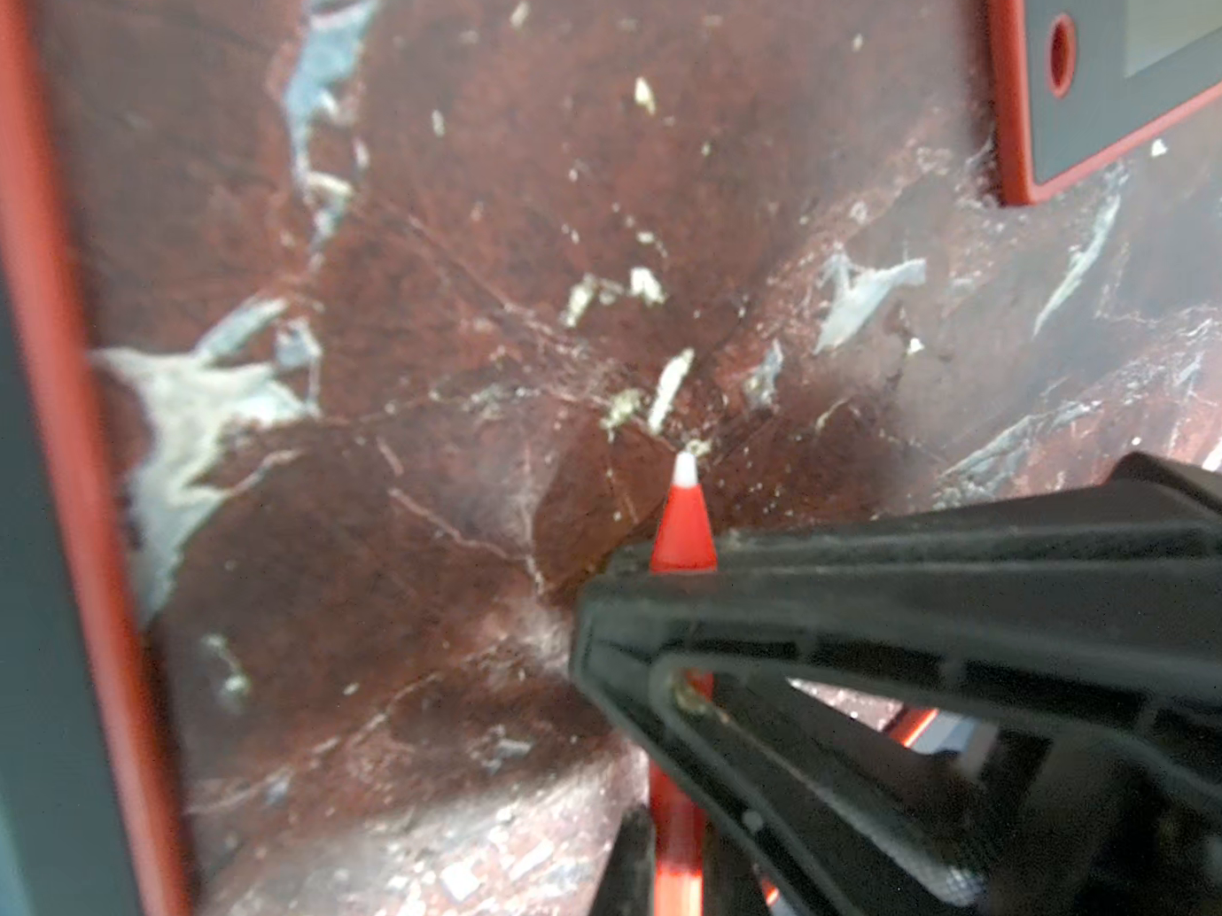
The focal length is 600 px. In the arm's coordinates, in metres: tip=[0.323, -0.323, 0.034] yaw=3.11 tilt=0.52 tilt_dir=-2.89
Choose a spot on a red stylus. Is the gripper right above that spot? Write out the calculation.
Red stylus: pixel (681, 518)
Where the gripper would land: (675, 824)
Gap right in the image: about 0.001 m
Gap up in the image: about 0.048 m
Image right, in the arm's axes = (cos(yaw), sin(yaw)) = (cos(3.11), sin(3.11)) = (-1.000, 0.032)
Image up, in the arm's axes = (-sin(yaw), cos(yaw)) = (-0.032, -1.000)
Move = gap right * image right + gap up * image up = 0.001 * (-1.000, 0.032) + 0.048 * (-0.032, -1.000) = (-0.003, -0.048) m
New position = tip + move = (0.323, -0.323) + (-0.003, -0.048) = (0.320, -0.371) m
Length of the move = sqrt((-0.003)^2 + (-0.048)^2) = 0.048 m
Lined up (within 0.02 m)? 0.048 >= 0.02, so no
